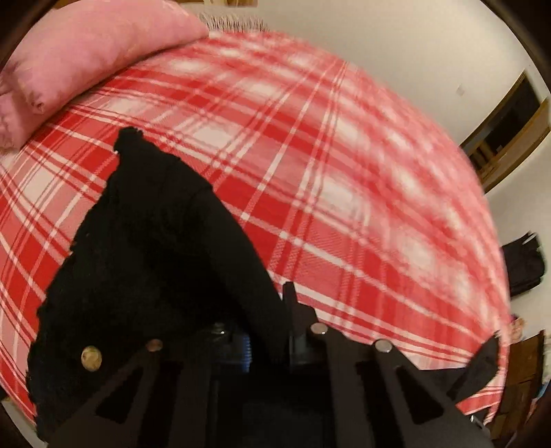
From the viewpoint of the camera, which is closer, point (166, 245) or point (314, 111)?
point (166, 245)

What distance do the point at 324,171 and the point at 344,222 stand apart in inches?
2.81

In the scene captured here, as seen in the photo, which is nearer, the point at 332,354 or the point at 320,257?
the point at 332,354

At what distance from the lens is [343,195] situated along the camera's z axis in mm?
239

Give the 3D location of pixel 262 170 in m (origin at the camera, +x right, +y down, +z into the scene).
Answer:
(-0.008, -0.068, 0.217)

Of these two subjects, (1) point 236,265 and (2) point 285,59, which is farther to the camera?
(2) point 285,59

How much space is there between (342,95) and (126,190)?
20.19 inches

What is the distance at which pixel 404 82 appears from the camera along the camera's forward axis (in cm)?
119.3

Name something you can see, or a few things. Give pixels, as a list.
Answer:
- white wall [396, 45]
- dark bag [523, 262]
- folded pink quilt [93, 55]
- dark doorway [510, 114]

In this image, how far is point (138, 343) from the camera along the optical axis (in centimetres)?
11.0

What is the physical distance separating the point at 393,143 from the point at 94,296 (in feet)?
1.838

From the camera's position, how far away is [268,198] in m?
0.202

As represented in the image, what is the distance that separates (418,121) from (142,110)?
102.5 centimetres

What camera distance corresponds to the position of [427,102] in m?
1.266

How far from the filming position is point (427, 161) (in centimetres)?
43.2

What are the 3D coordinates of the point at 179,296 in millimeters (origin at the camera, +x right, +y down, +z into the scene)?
(-60, 41, 127)

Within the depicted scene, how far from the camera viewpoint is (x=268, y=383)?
9.7 centimetres

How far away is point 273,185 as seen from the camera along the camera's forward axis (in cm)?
21.2
